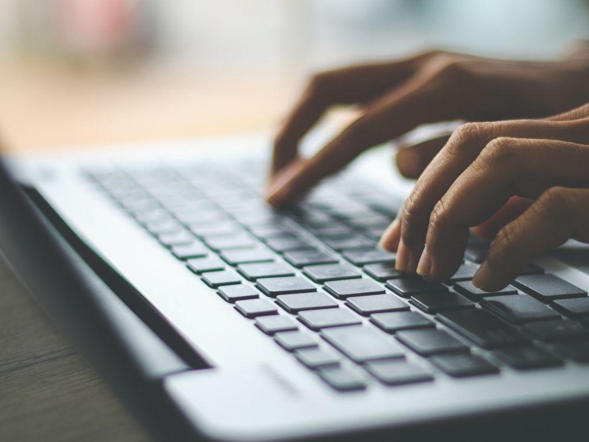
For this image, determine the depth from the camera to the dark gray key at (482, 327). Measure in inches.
13.3
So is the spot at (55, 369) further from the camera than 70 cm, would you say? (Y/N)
N
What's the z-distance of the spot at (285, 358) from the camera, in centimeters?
32.0
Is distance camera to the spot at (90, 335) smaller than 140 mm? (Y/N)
N
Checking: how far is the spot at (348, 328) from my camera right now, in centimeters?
33.6
